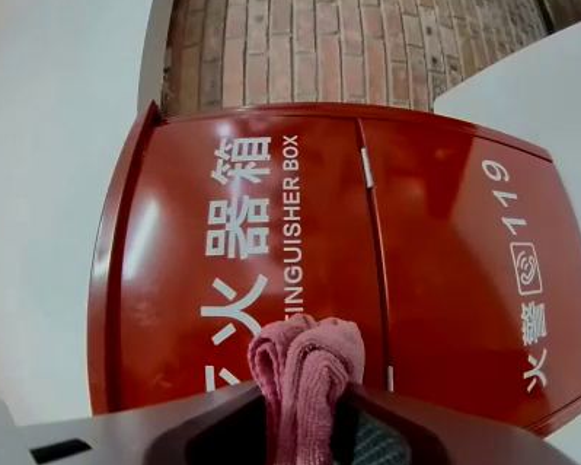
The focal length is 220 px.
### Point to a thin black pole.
Not in view

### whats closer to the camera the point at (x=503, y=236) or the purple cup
No purple cup visible

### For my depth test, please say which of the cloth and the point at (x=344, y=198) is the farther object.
The point at (x=344, y=198)

